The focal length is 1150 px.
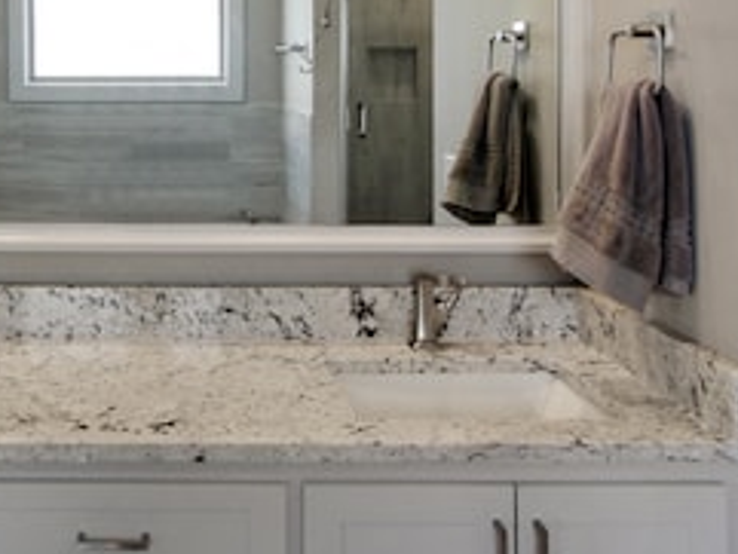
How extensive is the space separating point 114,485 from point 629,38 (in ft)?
3.70

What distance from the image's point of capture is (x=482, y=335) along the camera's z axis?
220 centimetres

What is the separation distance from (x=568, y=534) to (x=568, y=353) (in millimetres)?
521

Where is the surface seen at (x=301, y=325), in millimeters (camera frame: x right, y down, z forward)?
(-129, 89, 2149)

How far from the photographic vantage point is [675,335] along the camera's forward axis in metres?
1.89

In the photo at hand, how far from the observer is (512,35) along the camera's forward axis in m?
2.20

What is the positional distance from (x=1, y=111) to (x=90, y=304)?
1.30 ft

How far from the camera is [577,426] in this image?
1.74 m

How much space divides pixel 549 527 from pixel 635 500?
0.40 ft

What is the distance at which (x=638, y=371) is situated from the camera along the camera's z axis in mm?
1984

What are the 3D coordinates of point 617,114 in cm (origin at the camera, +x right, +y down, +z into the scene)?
(37, -25, 187)

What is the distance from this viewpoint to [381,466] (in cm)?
163

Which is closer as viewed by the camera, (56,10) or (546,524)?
(546,524)

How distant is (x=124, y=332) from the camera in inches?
82.4

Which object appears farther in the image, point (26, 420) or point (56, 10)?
point (56, 10)

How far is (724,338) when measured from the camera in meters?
1.74

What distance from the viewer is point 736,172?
1668 millimetres

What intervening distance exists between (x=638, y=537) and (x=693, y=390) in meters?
0.23

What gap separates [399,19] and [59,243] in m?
0.75

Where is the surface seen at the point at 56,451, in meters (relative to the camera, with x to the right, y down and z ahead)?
(-0.42, 0.24, 1.54)
